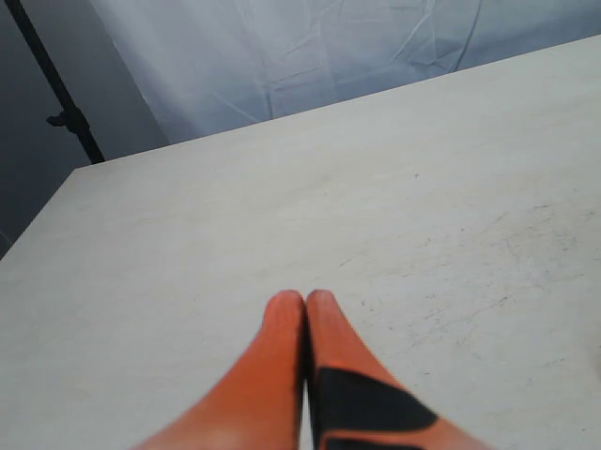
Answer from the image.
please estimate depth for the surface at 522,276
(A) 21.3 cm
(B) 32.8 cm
B
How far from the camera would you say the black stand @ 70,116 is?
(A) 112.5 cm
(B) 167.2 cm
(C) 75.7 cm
C
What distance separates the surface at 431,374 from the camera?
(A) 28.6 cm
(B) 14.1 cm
A
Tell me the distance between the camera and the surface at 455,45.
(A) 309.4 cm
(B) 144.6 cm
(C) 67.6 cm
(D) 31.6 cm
C
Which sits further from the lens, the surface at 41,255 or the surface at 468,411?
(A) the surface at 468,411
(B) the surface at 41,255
B
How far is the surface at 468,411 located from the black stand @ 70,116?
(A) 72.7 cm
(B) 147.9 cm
A
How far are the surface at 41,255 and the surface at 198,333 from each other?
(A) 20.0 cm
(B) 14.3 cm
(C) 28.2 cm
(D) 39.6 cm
C
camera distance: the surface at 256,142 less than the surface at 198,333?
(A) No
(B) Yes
A
